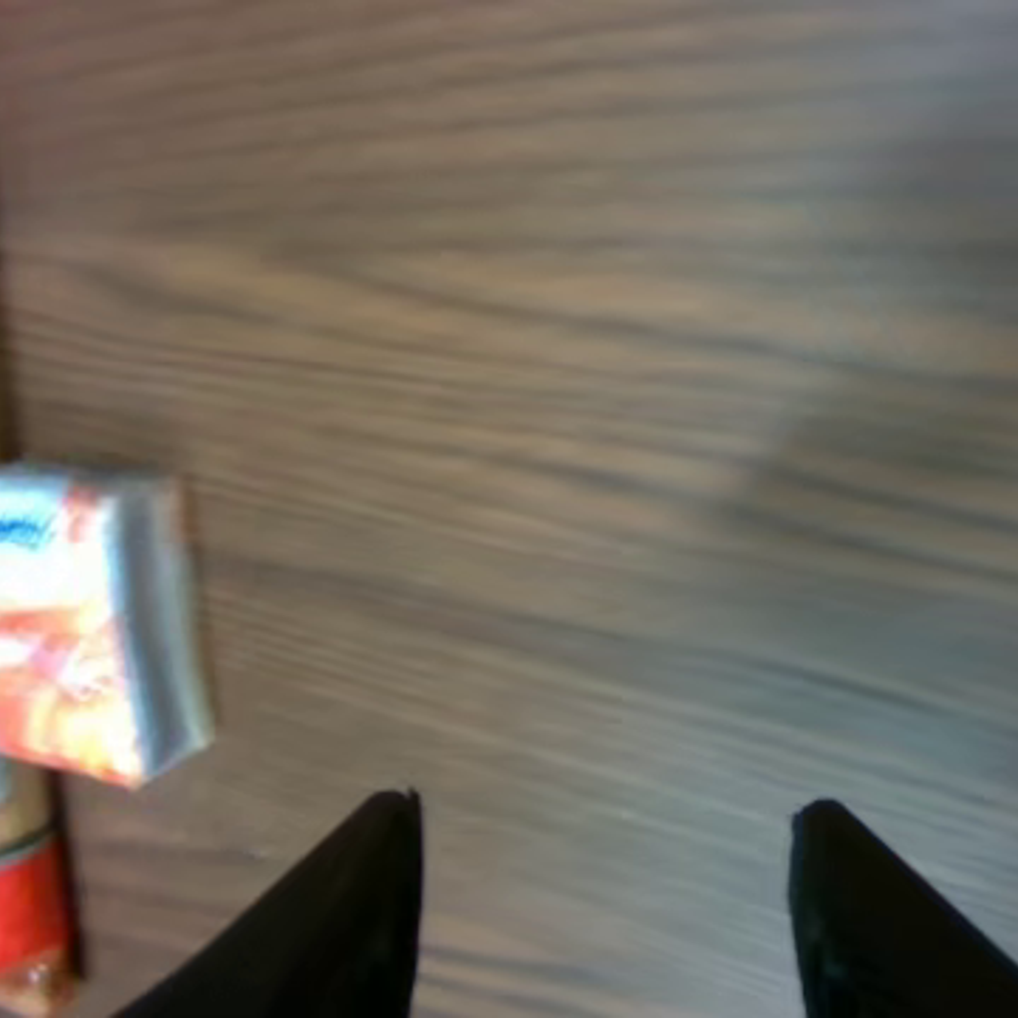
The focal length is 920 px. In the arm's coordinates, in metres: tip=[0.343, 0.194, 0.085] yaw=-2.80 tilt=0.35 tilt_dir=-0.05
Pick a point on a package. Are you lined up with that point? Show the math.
Package: pixel (66, 550)
Spot straight below the gripper: (765, 556)
Offset right in the picture ≈ -0.156 m
Offset up in the picture ≈ -0.010 m
Picture right, in the arm's axes = (cos(yaw), sin(yaw)) = (cos(-2.80), sin(-2.80)) = (-0.942, -0.335)
Picture up, in the arm's axes = (-sin(yaw), cos(yaw)) = (0.335, -0.942)
Move = offset right · picture right + offset up · picture up = -0.156 · (-0.942, -0.335) + (-0.010) · (0.335, -0.942) = (0.144, 0.062) m
New position = tip + move = (0.343, 0.194) + (0.144, 0.062) = (0.487, 0.256) m
Distance to move = √(0.144² + 0.062²) = 0.157 m
Lined up (within 0.02 m)? 0.157 ≥ 0.02, so no
